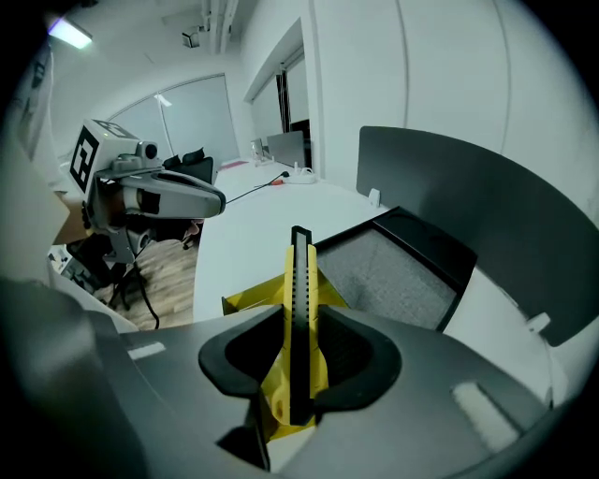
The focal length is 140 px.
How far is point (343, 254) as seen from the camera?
22.6cm

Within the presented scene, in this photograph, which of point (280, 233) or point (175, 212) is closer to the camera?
point (175, 212)

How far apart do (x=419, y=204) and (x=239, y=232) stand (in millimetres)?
525

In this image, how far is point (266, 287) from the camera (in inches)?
8.66

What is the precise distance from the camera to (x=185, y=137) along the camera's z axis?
1.769m

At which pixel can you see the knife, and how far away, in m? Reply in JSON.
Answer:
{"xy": [299, 290], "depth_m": 0.117}

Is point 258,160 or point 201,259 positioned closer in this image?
point 201,259

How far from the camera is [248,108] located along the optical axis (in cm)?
196.5

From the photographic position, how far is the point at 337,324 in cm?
8.3

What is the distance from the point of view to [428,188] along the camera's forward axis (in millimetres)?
274

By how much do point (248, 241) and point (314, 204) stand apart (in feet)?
0.880

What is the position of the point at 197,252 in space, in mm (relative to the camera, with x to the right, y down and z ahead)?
(-1280, 195, 1518)

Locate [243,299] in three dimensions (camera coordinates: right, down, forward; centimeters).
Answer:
(-9.3, 10.4, 21.1)

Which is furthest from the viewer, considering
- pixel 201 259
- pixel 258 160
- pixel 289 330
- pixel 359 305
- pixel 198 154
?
pixel 198 154

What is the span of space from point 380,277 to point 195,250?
200.1cm

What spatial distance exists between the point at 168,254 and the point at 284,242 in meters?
2.133

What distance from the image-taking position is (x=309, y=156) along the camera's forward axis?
2.729 ft

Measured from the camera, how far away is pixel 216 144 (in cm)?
209.8

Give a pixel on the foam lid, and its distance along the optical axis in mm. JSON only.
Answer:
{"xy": [403, 276], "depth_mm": 179}
